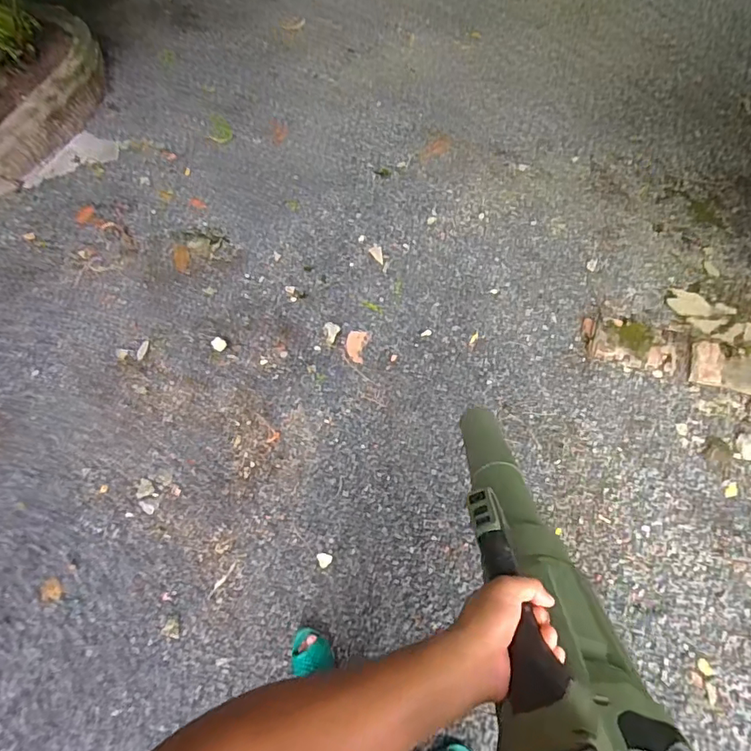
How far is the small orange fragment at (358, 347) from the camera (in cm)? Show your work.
Opposite edges: (361, 331), (353, 362)
Real size ≈ 11.9 cm
Size in pixels = sqrt((361 - 353)^2 + (362 - 331)^2) = 32 px
Focal length ≈ 490 px
Depth = focal length * real size / size in pixels = 490 * 11.9 / 32 = 182.2 cm
